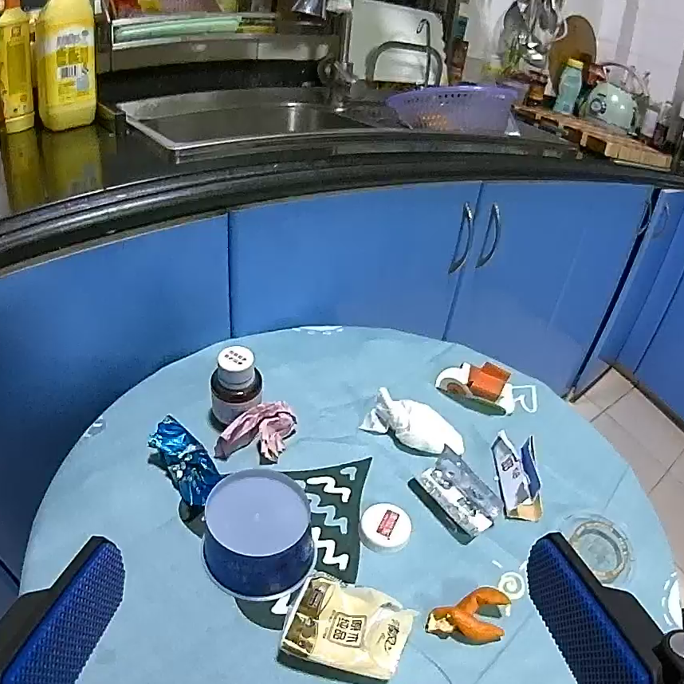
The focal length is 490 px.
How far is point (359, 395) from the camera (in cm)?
47.8
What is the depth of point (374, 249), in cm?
57.4
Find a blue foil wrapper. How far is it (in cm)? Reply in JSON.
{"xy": [186, 459], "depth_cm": 37.5}
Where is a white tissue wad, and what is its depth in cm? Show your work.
Position in the image: (416, 426)
Opposite edges: (372, 408), (463, 445)
Size in pixels = √((463 − 372)² + (445 − 408)²) = 98 px
Actual size ≈ 8.9 cm
Depth = focal length × actual size / size in pixels = 490 × 8.9 / 98 = 44.5 cm
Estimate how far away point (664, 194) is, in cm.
93.2
